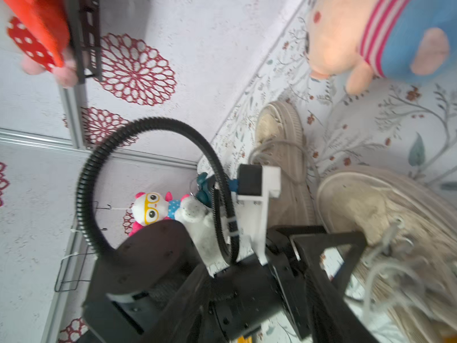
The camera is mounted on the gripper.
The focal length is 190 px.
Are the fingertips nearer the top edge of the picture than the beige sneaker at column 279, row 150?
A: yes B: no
B
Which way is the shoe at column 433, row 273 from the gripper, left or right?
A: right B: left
A
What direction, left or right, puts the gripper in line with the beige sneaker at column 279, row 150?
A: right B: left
A
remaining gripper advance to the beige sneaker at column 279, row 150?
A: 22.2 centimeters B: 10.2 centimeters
A
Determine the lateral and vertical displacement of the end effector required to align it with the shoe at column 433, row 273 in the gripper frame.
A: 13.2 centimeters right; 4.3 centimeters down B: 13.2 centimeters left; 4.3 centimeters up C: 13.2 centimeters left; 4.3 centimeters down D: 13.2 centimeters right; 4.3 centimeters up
A
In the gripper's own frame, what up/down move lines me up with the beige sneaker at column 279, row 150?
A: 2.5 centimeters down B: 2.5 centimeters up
A
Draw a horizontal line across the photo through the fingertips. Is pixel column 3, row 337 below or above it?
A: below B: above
A
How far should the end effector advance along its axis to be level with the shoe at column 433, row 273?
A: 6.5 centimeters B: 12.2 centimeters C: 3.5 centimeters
C
